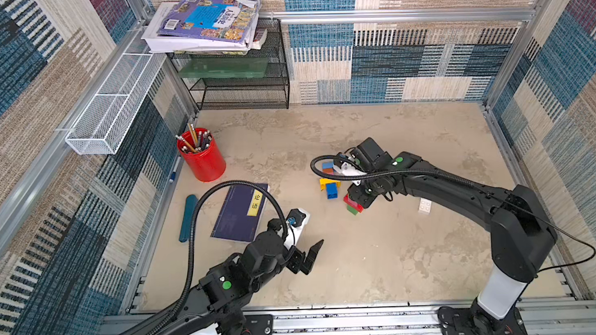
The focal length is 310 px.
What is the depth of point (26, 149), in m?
0.582
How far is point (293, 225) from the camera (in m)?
0.664
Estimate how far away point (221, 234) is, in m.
0.900
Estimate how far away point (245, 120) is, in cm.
119.7
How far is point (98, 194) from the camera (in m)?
0.764
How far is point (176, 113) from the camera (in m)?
1.162
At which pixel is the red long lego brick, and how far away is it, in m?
(360, 209), 0.924 m
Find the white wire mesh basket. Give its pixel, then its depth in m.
(108, 116), 0.737 m
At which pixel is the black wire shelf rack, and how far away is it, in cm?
(257, 79), 117.5 cm
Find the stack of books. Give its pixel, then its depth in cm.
(195, 25), 80.6 cm
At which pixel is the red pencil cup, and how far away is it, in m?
(197, 145), 0.970 m
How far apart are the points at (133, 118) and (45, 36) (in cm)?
22.1
